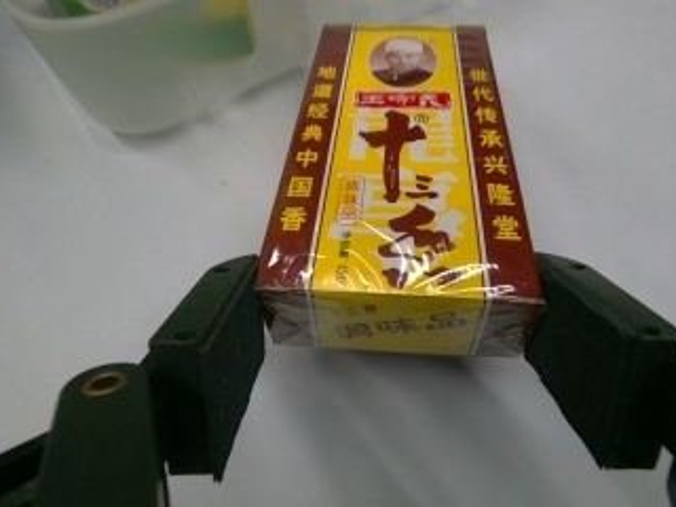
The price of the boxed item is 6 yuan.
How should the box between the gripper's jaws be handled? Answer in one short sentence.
Grip it gently by its two sides so the box isn't crushed and its shiny wrapping doesn't slip.
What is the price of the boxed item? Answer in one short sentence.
The boxed item costs 6 yuan.
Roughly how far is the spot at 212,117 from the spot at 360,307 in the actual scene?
It's about 12.3 centimeters.
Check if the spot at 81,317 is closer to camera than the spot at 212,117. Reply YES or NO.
YES.
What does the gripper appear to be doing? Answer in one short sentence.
It seems to be grasping a small box on a white surface, either to pick it up or to set it down.
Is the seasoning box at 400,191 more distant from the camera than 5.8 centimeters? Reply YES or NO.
YES.
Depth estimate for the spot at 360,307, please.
The camera is 8.4 centimeters from the spot at 360,307.
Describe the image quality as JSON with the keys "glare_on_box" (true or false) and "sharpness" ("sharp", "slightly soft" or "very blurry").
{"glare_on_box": true, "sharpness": "slightly soft"}
